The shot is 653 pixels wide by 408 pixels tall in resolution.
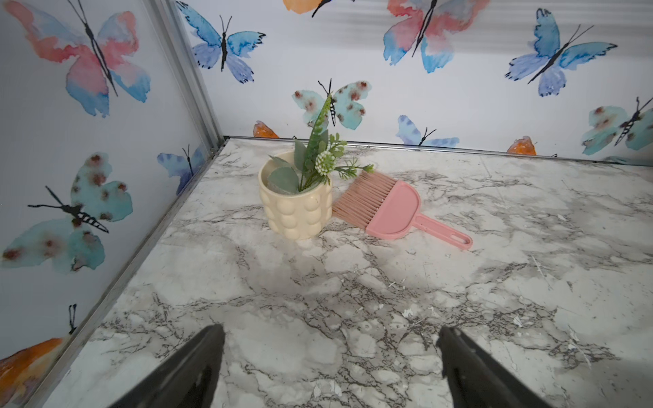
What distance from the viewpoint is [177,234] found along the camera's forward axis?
1.063 feet

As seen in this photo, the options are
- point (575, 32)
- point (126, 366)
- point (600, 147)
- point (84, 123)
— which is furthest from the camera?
point (600, 147)

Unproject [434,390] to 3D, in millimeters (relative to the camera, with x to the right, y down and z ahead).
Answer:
(99, 160, 213)

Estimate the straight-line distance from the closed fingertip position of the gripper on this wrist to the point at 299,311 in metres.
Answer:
0.177

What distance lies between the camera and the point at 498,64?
38.0 centimetres

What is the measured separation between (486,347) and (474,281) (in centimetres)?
7.0

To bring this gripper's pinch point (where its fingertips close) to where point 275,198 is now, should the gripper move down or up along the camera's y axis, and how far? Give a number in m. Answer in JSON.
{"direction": "up", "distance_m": 0.060}

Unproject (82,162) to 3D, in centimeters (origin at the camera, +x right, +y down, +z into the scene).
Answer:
(-30.6, -5.2, 28.3)

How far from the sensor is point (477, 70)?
389 millimetres

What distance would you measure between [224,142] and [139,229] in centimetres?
23.6

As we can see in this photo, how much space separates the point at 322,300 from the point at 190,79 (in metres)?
0.429

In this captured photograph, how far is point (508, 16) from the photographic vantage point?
1.114 ft

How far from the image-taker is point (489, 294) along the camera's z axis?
0.272 m

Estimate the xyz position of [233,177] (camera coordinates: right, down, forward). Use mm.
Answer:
(-168, -49, 401)

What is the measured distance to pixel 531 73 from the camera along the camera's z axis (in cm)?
38.5

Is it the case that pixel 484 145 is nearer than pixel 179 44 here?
No

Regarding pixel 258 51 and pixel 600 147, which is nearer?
pixel 258 51

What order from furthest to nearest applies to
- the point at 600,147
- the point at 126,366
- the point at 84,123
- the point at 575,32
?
the point at 600,147 > the point at 575,32 > the point at 84,123 > the point at 126,366

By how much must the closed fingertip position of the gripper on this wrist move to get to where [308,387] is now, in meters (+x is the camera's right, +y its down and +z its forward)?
(-0.019, 0.107, 0.119)

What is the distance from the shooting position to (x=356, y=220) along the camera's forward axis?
33.3 cm

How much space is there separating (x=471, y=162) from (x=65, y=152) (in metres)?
0.605

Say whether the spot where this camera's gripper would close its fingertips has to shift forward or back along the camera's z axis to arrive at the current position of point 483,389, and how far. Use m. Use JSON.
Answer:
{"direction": "back", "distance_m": 0.029}

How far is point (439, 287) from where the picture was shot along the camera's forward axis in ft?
0.908

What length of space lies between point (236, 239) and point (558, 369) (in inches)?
15.04

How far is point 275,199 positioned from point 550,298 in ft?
1.121

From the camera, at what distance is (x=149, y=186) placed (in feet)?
1.234

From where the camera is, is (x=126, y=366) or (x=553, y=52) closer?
(x=126, y=366)
